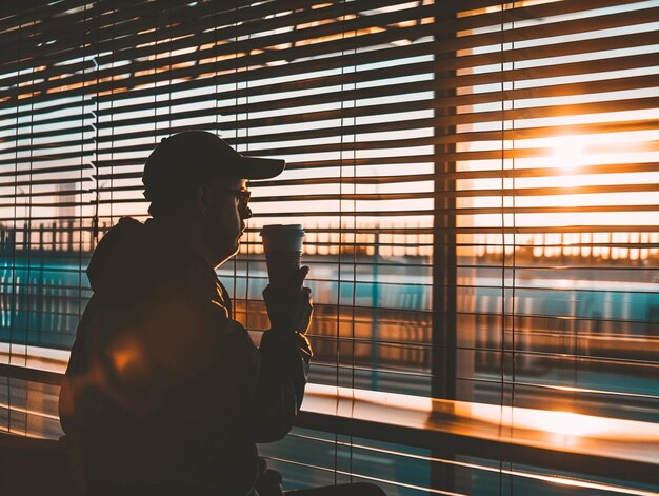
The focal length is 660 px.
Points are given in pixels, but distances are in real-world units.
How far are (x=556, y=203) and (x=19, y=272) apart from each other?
6.75ft

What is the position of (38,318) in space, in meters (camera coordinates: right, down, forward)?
(-1.10, 0.27, 2.50)

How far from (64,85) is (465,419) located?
177 cm

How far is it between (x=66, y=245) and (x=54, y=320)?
0.28 metres

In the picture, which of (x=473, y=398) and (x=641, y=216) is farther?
(x=473, y=398)

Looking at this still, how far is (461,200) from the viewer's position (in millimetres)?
1512

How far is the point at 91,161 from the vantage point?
2.21 m

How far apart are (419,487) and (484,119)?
33.7 inches

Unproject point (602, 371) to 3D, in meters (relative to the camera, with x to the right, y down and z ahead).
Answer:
(6.78, 3.06, 16.42)

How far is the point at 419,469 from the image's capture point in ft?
22.5

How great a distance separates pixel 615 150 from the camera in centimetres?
127

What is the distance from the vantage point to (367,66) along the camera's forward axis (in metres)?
1.69

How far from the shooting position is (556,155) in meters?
1.35

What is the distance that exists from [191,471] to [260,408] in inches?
5.7

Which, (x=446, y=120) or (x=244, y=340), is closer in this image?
(x=244, y=340)

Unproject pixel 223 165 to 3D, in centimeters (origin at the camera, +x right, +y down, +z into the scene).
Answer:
(-18, -14, 113)

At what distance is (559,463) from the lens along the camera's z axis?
1194 mm

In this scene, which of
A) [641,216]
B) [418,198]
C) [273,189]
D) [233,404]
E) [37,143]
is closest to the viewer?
[233,404]

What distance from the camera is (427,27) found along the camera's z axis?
4.95ft

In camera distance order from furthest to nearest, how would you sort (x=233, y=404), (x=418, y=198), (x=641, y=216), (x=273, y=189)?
1. (x=273, y=189)
2. (x=418, y=198)
3. (x=641, y=216)
4. (x=233, y=404)

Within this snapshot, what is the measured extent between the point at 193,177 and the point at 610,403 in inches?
492

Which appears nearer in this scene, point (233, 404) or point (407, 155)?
point (233, 404)

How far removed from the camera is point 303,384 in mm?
1100
